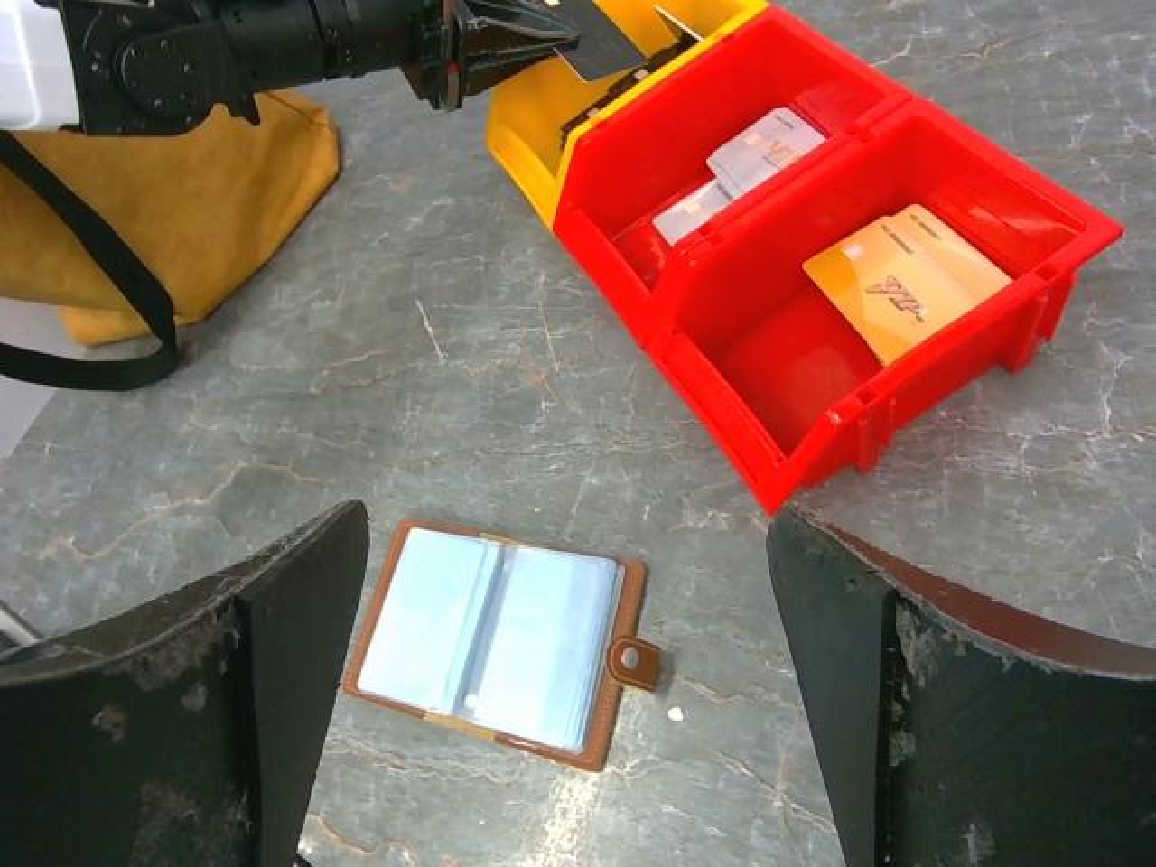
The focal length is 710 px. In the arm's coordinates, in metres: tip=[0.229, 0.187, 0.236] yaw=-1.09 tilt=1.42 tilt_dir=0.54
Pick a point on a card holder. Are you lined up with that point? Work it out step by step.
Card holder: at (499, 640)
Spot straight below the gripper: (736, 693)
Offset right in the image ≈ -0.120 m
Offset up in the image ≈ 0.034 m
Image right, in the arm's axes = (cos(yaw), sin(yaw)) = (cos(-1.09), sin(-1.09)) = (0.462, -0.887)
Image up, in the arm's axes = (-sin(yaw), cos(yaw)) = (0.887, 0.462)
Move = offset right × image right + offset up × image up = -0.120 × (0.462, -0.887) + 0.034 × (0.887, 0.462) = (-0.025, 0.122) m
Goal = tip + move = (0.229, 0.187) + (-0.025, 0.122) = (0.204, 0.309) m
Distance to move = √((-0.025)² + 0.122²) = 0.125 m
Lined up (within 0.02 m)? 0.125 ≥ 0.02, so no
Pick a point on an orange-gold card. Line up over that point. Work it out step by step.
Orange-gold card: at (896, 297)
Spot straight below the gripper: (736, 693)
Offset right in the image ≈ 0.110 m
Offset up in the image ≈ 0.180 m
Image right, in the arm's axes = (cos(yaw), sin(yaw)) = (cos(-1.09), sin(-1.09)) = (0.462, -0.887)
Image up, in the arm's axes = (-sin(yaw), cos(yaw)) = (0.887, 0.462)
Move = offset right × image right + offset up × image up = 0.110 × (0.462, -0.887) + 0.180 × (0.887, 0.462) = (0.210, -0.014) m
Goal = tip + move = (0.229, 0.187) + (0.210, -0.014) = (0.439, 0.173) m
Distance to move = √(0.210² + (-0.014)²) = 0.210 m
Lined up already (within 0.02 m)? 0.210 ≥ 0.02, so no
